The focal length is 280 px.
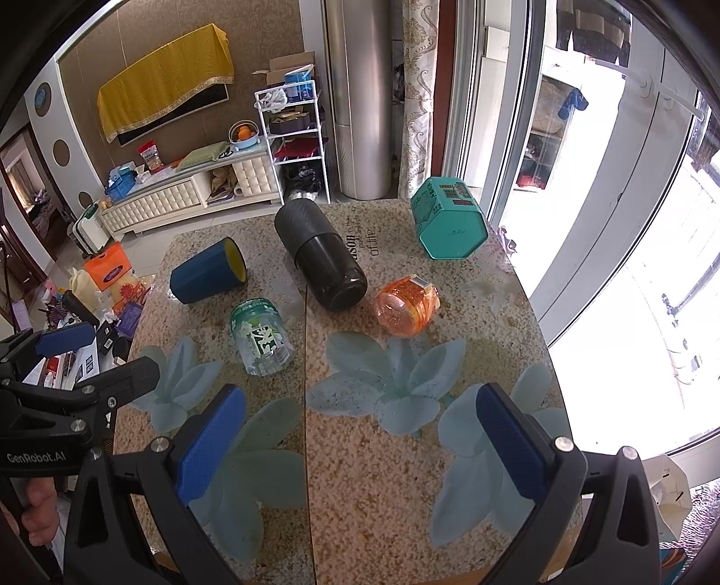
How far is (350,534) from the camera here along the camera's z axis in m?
0.214

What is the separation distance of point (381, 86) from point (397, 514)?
1.643 m

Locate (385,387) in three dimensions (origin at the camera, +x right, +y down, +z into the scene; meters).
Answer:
(0.026, 0.095, 0.310)

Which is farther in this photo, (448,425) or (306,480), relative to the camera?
(448,425)

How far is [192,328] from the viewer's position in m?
0.366

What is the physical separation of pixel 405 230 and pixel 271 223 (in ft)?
0.820

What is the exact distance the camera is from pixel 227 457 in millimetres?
263

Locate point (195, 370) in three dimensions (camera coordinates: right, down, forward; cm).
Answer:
(-23.3, 9.0, 32.7)

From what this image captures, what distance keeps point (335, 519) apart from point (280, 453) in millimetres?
97

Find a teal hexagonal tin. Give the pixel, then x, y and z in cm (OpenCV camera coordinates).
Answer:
[448,218], at (11.5, -11.6, 34.6)

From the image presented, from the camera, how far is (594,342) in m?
0.580

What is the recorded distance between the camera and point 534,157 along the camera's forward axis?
1.352 metres

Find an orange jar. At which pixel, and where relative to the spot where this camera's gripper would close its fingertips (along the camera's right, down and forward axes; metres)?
[406, 306], offset (0.046, -0.036, 0.167)

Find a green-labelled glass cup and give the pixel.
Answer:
(262, 336)

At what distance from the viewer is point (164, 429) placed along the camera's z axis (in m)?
0.276

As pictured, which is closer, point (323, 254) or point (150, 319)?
point (323, 254)

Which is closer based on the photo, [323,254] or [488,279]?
[323,254]

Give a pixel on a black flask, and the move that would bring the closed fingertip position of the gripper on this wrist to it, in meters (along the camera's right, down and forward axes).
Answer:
(321, 257), offset (-0.051, -0.097, 0.207)

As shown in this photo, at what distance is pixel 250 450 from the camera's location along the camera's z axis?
270 mm

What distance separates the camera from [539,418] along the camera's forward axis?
0.269 m

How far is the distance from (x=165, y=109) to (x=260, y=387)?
6.981 feet
